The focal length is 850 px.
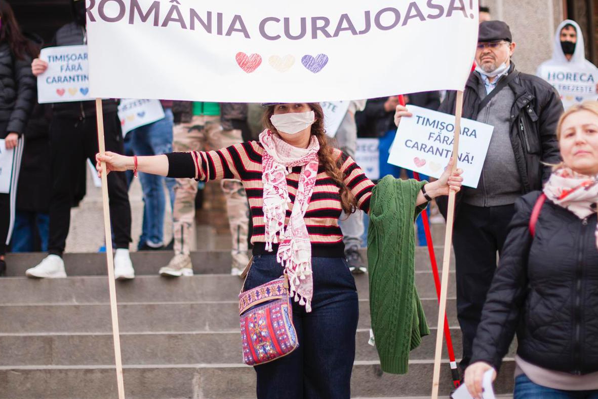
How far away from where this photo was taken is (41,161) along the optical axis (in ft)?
26.4

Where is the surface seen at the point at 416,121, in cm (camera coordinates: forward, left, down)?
(524, -73, -48)

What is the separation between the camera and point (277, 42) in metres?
4.14

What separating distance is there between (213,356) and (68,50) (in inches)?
110

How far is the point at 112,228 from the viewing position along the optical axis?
6850 millimetres

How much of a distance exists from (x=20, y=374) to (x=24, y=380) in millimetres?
46

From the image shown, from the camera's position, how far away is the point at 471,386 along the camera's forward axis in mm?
2954

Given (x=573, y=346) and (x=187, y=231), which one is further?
(x=187, y=231)

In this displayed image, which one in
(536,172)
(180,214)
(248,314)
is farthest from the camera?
(180,214)

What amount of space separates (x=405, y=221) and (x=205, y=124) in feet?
11.0

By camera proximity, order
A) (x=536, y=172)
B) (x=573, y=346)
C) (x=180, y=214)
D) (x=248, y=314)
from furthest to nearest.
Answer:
(x=180, y=214) > (x=536, y=172) > (x=248, y=314) > (x=573, y=346)

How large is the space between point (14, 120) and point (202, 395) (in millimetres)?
2950

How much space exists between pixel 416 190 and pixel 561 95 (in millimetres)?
4097

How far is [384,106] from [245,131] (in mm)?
1321

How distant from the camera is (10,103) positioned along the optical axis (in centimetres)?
717

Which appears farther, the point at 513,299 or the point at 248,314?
the point at 248,314

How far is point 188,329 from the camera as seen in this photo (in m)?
6.32

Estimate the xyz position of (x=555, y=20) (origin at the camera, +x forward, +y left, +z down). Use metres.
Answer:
(8.56, -2.61, -1.82)

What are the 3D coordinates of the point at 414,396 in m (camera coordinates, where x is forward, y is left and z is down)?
(5.51, -0.75, 1.27)

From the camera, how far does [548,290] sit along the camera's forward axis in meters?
2.94

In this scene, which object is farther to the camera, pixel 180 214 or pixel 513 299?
pixel 180 214

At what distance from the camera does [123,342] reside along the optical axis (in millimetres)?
5957

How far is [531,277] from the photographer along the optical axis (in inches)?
118
